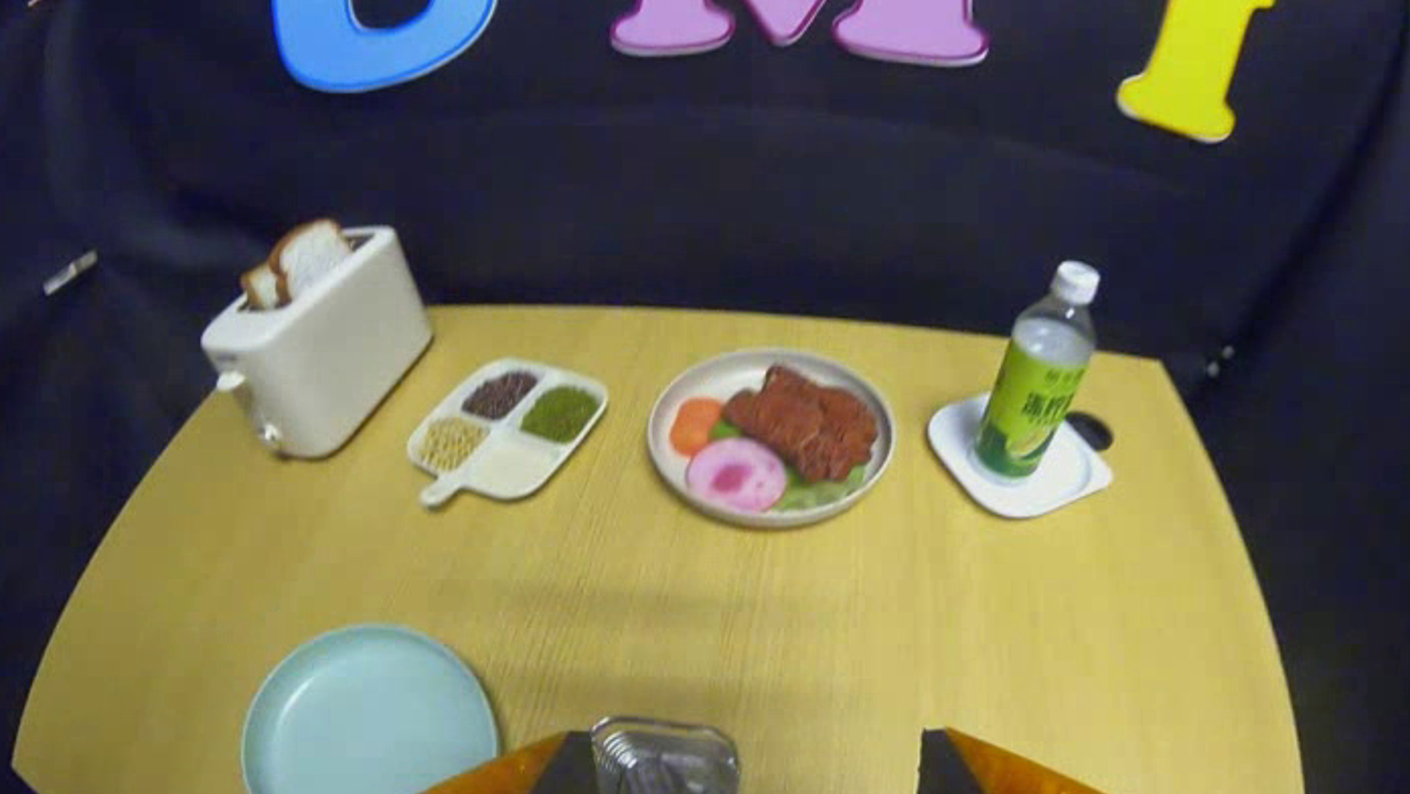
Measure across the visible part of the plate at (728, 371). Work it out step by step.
Real size ~ 20.2 cm
Edges: (647, 438), (894, 438)
Apparent size = 894 - 647 = 247 px
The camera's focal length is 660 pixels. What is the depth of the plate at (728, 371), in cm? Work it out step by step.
Depth = focal length * real size / apparent size = 660 * 20.2 / 247 = 54.0 cm
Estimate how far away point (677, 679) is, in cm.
40.2
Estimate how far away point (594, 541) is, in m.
0.479
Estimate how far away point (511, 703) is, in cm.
38.7
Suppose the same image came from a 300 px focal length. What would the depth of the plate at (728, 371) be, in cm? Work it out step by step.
Depth = focal length * real size / apparent size = 300 * 20.2 / 247 = 24.5 cm
